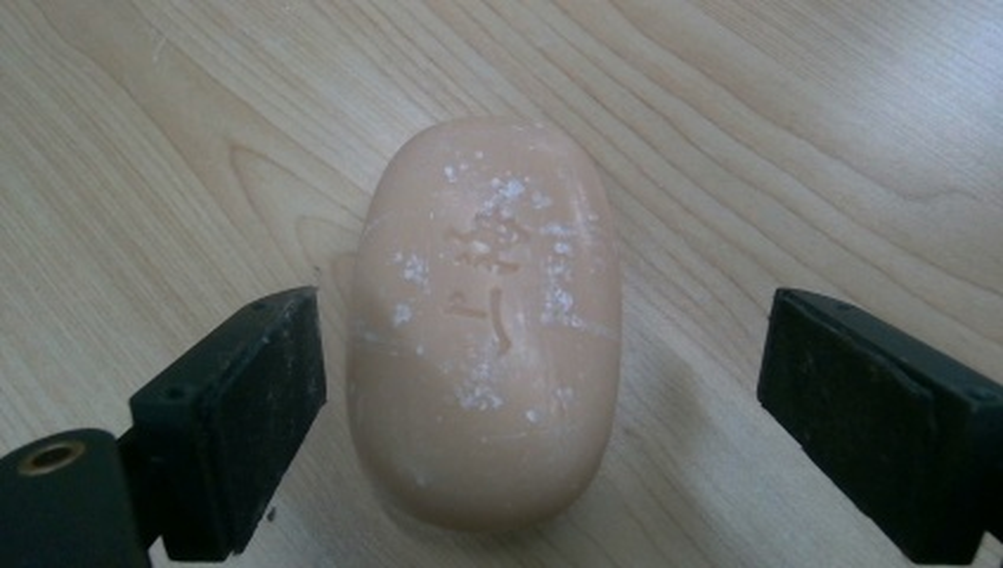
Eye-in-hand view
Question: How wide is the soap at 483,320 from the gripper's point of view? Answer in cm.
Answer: Around 5.5 centimetres across.

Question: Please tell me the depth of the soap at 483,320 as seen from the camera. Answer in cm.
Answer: 9.8 centimetres, roughly.

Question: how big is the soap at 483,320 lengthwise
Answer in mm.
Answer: Maybe 86 millimetres.

